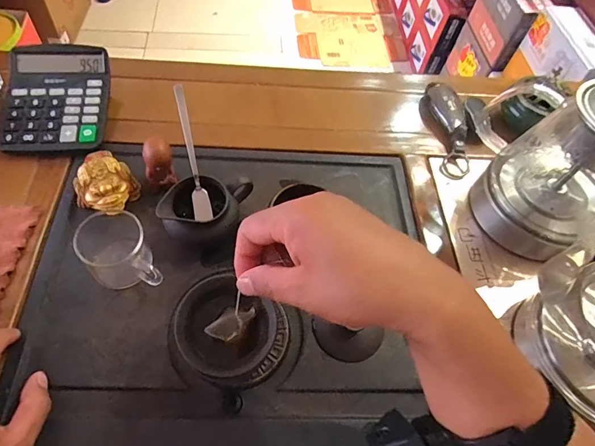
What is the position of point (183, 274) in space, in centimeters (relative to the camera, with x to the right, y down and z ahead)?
(-11.9, 5.4, 40.1)

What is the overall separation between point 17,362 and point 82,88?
1.051 ft

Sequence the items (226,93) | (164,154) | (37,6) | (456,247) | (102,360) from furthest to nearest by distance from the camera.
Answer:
1. (37,6)
2. (226,93)
3. (456,247)
4. (164,154)
5. (102,360)

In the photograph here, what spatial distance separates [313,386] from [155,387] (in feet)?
0.467

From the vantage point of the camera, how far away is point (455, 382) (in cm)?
23.1

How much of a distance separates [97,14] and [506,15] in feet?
5.081

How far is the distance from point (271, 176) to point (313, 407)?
0.253 metres

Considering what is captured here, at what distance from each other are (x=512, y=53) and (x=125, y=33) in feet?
4.708

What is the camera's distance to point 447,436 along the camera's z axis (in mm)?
251

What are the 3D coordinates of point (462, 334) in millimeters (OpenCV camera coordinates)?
(86, 59, 213)

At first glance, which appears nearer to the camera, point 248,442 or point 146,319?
point 248,442

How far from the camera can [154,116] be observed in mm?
491

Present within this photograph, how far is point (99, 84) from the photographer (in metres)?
0.474

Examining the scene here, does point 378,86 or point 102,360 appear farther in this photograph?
point 378,86

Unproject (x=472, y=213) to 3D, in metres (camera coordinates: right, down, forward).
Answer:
(0.202, -0.012, 0.471)

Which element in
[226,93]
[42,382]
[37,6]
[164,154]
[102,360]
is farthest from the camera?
[37,6]

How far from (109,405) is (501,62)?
4.098 ft

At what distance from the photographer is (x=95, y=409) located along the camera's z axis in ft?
1.070

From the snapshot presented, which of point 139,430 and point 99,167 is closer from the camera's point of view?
point 139,430

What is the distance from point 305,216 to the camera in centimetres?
23.3

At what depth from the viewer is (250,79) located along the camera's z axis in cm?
54.3

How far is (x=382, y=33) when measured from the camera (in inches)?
67.79

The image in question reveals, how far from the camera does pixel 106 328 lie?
0.362 m
